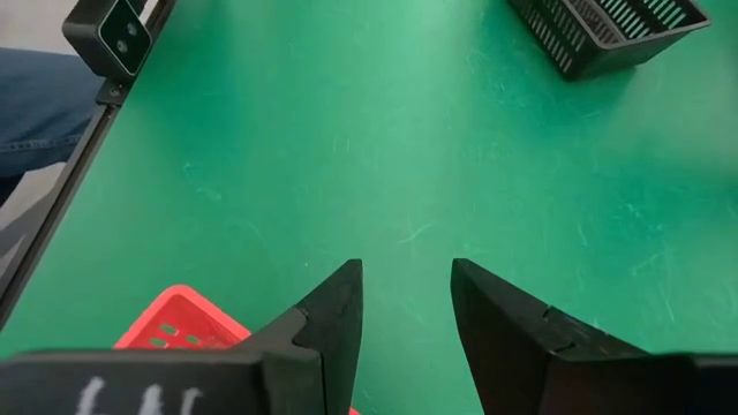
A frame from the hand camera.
Query: Compute the depth of point (358,65) in camera coordinates.
Result: 0.313 metres
Query: Checking: how far is point (593,300) from my camera right now?
Result: 0.245 metres
Query: Is distance camera to point (108,126) smaller than 0.2 metres? Reply YES or NO.
Result: NO
Query: So how far away from us is point (548,182) in this picture?
Result: 0.280 metres
Query: Find out if point (406,129) is farther than 0.7 metres from the camera
Reply YES or NO.
Result: NO
